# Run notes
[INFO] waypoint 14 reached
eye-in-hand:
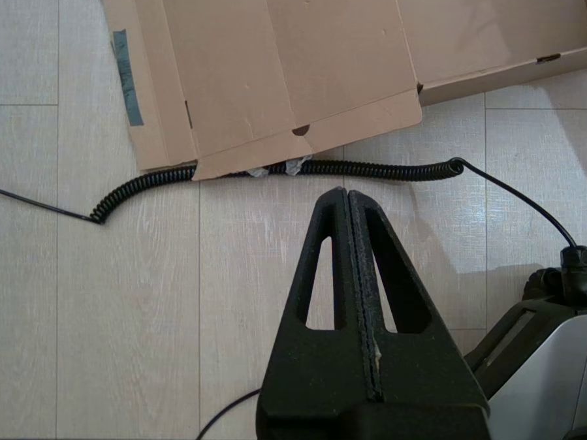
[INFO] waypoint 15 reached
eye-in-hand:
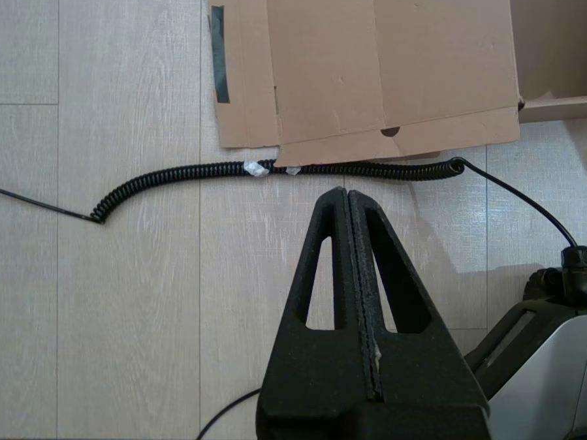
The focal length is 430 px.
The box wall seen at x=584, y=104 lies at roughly 0.468 m from the camera.
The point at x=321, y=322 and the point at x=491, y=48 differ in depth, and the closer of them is the point at x=491, y=48.
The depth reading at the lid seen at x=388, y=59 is 0.531 m.
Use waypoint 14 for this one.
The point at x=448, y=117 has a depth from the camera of 0.588 m.
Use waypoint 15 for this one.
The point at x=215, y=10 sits 0.598 m from the camera.
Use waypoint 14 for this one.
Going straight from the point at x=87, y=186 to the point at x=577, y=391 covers 0.624 m.
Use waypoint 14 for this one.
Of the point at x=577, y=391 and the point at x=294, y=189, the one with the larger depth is the point at x=294, y=189.
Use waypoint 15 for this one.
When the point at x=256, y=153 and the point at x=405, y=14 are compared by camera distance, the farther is the point at x=256, y=153.
